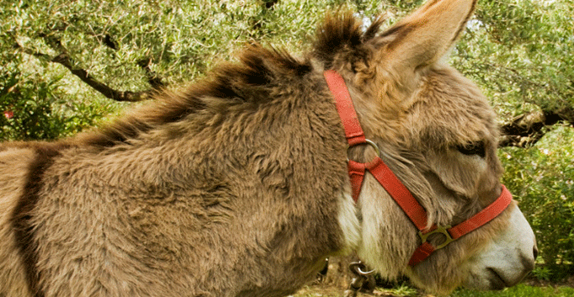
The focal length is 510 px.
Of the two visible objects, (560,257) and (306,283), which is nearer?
(306,283)

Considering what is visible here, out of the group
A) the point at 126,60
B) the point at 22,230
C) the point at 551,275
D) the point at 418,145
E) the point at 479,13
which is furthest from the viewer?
the point at 551,275

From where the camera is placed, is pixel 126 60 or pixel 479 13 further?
pixel 479 13

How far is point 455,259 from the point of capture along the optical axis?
6.17ft

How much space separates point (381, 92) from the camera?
5.81 ft

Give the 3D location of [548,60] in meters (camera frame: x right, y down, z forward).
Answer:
(2.50, -0.84, 4.87)

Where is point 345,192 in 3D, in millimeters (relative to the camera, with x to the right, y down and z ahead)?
(198, 148, 1721)

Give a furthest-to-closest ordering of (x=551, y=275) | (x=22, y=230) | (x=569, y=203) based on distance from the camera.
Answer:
(x=551, y=275) → (x=569, y=203) → (x=22, y=230)

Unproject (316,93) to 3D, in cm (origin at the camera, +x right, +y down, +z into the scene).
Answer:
(11, -20, 181)

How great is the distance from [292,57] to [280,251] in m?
0.71

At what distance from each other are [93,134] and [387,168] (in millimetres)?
1058

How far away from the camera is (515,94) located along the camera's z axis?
5.01 meters

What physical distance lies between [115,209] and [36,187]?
10.2 inches

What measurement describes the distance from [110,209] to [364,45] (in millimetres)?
1065

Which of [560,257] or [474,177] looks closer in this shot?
[474,177]

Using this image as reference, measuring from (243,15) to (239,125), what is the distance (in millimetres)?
2512

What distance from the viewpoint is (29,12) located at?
3.62m

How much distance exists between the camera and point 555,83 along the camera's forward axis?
4.68m

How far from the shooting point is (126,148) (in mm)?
1764

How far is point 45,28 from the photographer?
3.90 metres

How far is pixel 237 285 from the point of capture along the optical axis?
1.66 metres

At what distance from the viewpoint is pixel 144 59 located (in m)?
4.47

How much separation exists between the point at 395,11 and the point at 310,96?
2.94 m
